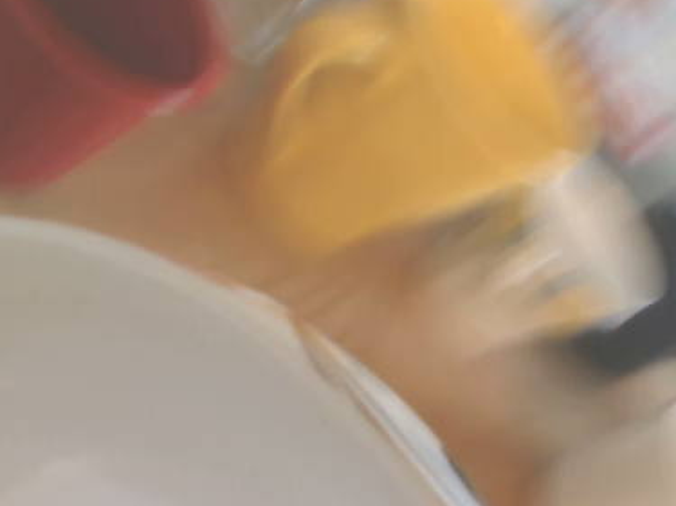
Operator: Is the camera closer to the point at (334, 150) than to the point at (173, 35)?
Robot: No
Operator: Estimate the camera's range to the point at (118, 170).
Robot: The camera is separated from the point at (118, 170) by 38.4 centimeters.
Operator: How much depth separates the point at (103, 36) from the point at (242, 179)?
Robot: Depth-wise, the point at (242, 179) exceeds the point at (103, 36) by 9.1 centimeters.
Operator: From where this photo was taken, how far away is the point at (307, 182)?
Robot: The point at (307, 182) sits 42.0 centimeters from the camera.
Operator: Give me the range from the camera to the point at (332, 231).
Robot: Relative to the camera, the point at (332, 231) sits at a depth of 43.7 centimeters.
